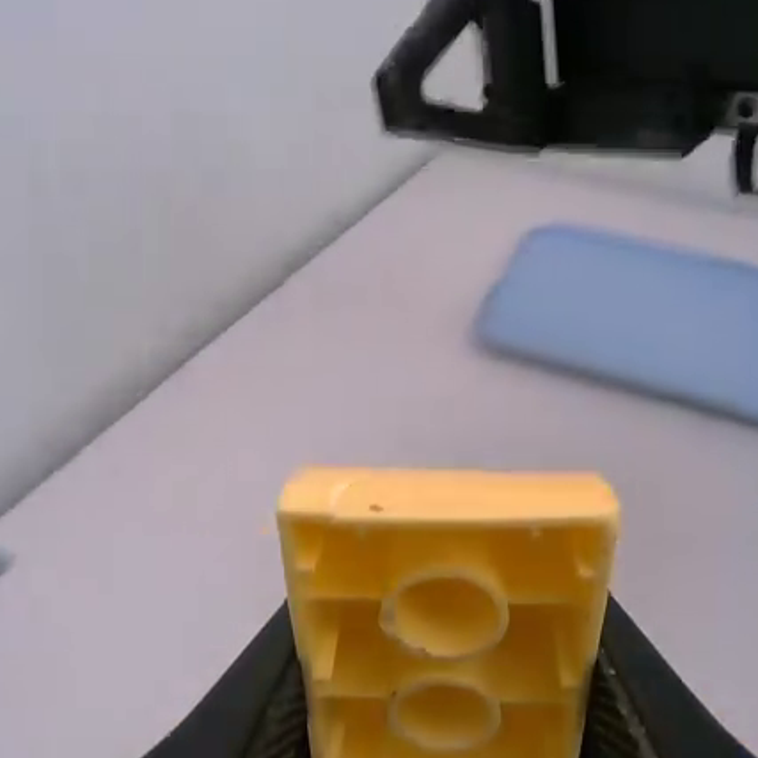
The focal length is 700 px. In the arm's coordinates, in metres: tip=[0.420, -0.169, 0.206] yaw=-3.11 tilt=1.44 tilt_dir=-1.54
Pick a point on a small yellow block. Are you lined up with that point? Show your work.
Small yellow block: at (448, 590)
Going straight down, the gripper lands: below the picture
Gap right in the picture ≈ 0.000 m
Gap up in the picture ≈ -0.013 m (as if seen from straight overhead; perspective puts the point's pixel above the landing spot)
Picture right, in the arm's axes = (cos(yaw), sin(yaw)) = (cos(-3.11), sin(-3.11)) = (-1.000, -0.032)
Picture up, in the arm's axes = (-sin(yaw), cos(yaw)) = (0.032, -1.000)
Move = gap right × picture right + gap up × picture up = 0.000 × (-1.000, -0.032) + (-0.013) × (0.032, -1.000) = (0.000, 0.013) m
Target = tip + move = (0.420, -0.169) + (0.000, 0.013) = (0.420, -0.156) m
Distance to move = √(0.000² + 0.013²) = 0.013 m
Lined up (within 0.02 m)? 0.013 < 0.02, so yes
